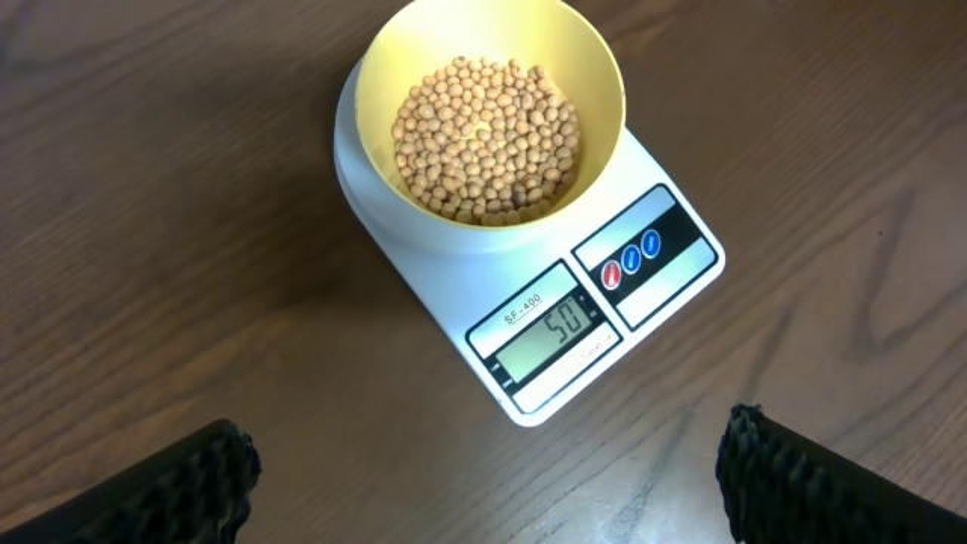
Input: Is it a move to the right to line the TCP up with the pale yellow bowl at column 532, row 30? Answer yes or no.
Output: yes
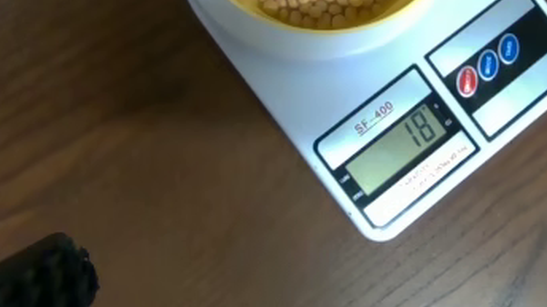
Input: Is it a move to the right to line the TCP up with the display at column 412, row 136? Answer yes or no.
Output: yes
